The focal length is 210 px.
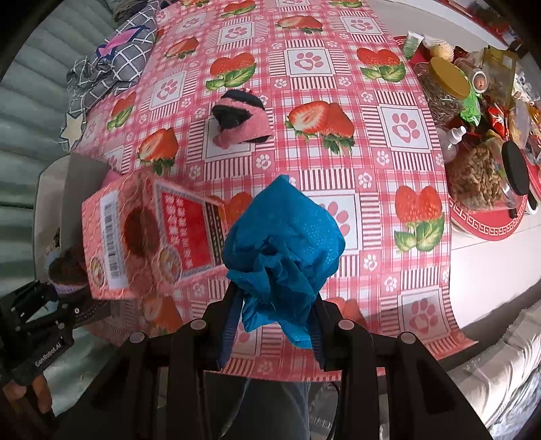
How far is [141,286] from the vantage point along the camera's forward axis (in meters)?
0.101

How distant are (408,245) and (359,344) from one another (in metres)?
0.205

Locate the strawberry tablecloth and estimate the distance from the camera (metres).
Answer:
[338, 85], 0.232 metres

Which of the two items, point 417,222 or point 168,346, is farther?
point 417,222

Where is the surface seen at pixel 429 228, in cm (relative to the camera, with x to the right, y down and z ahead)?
(19.9, -0.3, 21.1)

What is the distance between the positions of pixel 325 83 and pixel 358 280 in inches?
10.51

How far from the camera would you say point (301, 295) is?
96 millimetres

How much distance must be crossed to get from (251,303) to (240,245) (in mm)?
32

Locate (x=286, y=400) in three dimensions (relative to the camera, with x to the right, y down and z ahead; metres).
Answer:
(0.024, 0.295, 0.273)

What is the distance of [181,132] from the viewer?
0.262m

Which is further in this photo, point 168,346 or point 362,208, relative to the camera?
point 362,208

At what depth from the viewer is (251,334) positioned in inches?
9.24

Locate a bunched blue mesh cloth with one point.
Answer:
[284, 237]

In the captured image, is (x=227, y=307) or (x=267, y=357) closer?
(x=227, y=307)

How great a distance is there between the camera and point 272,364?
0.203 m

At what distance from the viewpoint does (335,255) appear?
0.103 meters

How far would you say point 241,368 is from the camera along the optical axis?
20.1cm

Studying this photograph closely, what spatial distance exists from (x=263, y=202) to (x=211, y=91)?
26.5 cm

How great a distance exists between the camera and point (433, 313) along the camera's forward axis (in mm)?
193
